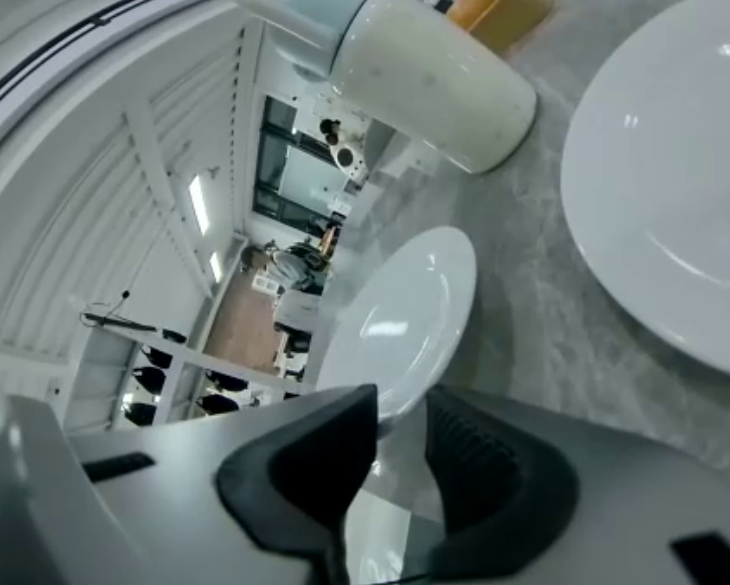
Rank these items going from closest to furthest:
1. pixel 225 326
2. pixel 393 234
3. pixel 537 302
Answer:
pixel 537 302, pixel 393 234, pixel 225 326

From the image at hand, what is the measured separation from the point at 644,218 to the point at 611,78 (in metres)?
0.08

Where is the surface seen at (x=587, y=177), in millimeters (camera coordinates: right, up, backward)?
(87, 44, -75)

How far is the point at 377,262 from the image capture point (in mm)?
340

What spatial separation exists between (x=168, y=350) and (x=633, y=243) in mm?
1227

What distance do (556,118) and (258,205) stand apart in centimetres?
491.9

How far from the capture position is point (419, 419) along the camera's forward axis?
15.9 centimetres

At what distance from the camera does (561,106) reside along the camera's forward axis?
0.10 m

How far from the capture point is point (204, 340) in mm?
4791

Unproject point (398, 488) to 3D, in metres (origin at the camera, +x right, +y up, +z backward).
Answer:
(0.018, -0.129, -0.153)

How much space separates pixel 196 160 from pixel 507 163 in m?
3.87

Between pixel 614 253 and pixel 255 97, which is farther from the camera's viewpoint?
pixel 255 97

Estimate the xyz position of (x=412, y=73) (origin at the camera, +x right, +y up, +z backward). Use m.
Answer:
(0.023, 0.120, -0.113)

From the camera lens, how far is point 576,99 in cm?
9.4

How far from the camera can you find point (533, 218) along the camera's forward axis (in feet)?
0.38

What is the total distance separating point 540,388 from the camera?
89 mm

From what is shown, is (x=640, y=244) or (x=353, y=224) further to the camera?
(x=353, y=224)

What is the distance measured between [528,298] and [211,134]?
13.332ft

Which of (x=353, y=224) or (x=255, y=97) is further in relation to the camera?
(x=255, y=97)

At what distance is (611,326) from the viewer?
6.8cm

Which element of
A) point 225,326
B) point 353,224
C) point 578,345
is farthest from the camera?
point 225,326

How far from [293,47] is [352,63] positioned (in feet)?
0.14

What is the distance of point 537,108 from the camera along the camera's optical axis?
12.5cm
